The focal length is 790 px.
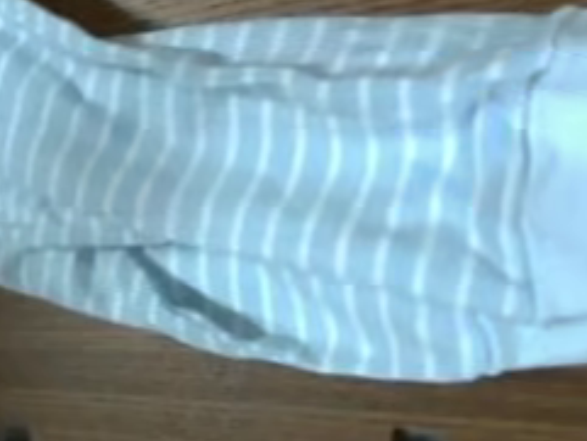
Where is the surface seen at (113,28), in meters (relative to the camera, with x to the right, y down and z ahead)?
(-0.058, -0.061, 0.245)

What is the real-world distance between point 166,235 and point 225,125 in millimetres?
36

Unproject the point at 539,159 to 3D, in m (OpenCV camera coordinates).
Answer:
(0.056, -0.014, 0.186)

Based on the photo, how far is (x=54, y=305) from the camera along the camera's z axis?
0.26 m

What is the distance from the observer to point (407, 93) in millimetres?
201

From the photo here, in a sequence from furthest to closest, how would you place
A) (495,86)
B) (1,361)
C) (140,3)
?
(1,361) > (140,3) > (495,86)

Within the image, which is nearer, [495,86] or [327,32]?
[495,86]

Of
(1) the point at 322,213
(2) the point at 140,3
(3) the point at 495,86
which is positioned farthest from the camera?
(2) the point at 140,3

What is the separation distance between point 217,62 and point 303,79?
1.11 inches

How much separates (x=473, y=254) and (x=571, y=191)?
0.090 feet

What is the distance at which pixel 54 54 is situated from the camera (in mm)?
242

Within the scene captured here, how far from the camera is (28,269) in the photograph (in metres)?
0.25

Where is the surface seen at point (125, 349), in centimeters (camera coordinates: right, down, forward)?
(-5.4, 4.1, 25.0)

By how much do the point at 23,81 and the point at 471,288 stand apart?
15.1 centimetres

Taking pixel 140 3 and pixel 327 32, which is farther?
pixel 140 3

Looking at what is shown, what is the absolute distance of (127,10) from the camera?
0.24 meters

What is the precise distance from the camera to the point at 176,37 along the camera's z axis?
0.764 ft

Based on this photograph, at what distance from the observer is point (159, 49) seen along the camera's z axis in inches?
9.17

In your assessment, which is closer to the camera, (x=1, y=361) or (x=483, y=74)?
(x=483, y=74)

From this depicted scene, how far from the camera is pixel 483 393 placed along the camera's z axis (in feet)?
0.68

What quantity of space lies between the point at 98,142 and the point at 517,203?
12.3 centimetres

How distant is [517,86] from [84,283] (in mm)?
140

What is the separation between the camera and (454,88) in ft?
0.64
